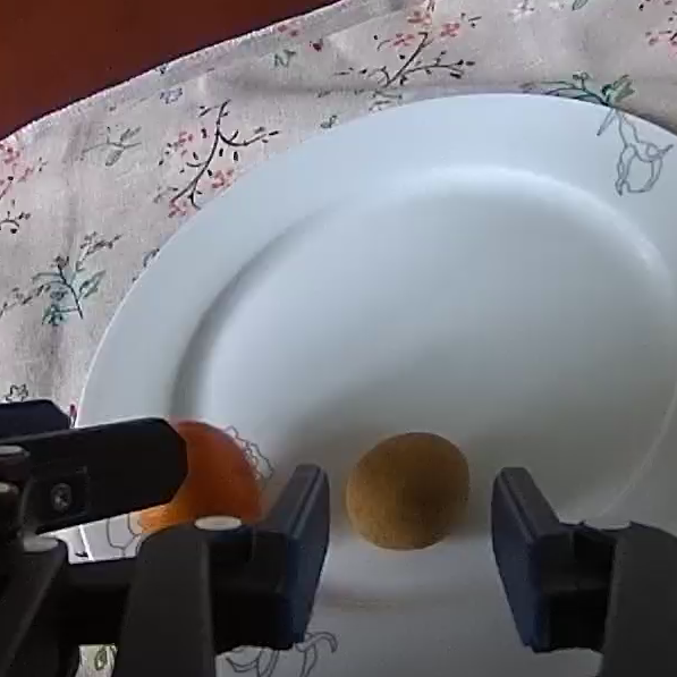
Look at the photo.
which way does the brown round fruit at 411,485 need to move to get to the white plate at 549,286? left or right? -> Right
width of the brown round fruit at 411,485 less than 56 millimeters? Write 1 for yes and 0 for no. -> 1
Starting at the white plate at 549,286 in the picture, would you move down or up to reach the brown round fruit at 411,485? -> Down
